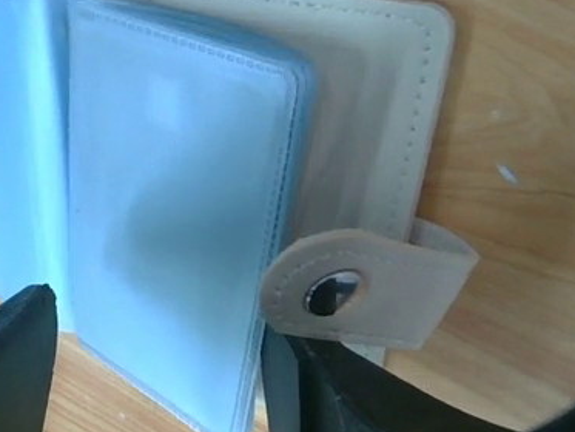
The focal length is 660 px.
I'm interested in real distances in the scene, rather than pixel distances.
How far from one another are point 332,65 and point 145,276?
63 mm

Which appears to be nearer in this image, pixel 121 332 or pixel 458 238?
pixel 458 238

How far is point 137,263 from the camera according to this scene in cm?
15.1

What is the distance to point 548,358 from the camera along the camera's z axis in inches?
5.38

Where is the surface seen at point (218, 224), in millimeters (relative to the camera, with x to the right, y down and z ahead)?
(-15, 2, 135)

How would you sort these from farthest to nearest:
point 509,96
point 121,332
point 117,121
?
1. point 121,332
2. point 117,121
3. point 509,96

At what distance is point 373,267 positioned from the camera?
122 millimetres

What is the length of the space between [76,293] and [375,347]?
0.079 meters

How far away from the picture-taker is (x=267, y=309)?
0.122m

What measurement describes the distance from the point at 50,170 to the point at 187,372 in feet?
0.198

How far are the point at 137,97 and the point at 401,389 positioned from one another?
0.079 m

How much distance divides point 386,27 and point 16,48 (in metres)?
0.085

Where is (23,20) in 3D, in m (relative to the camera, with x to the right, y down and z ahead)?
(-0.060, -0.045, 0.144)

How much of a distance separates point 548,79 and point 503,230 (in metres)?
0.029

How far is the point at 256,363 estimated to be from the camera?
5.72 inches

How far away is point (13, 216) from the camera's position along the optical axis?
0.562 feet

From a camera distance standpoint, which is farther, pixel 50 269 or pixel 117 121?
pixel 50 269

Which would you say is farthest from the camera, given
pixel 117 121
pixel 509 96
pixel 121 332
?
pixel 121 332

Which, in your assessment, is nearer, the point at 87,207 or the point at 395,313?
the point at 395,313

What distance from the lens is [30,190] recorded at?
165 millimetres

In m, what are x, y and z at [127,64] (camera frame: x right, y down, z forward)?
(-0.033, -0.031, 0.133)

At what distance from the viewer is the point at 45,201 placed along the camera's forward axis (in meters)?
0.164

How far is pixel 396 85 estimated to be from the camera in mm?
125
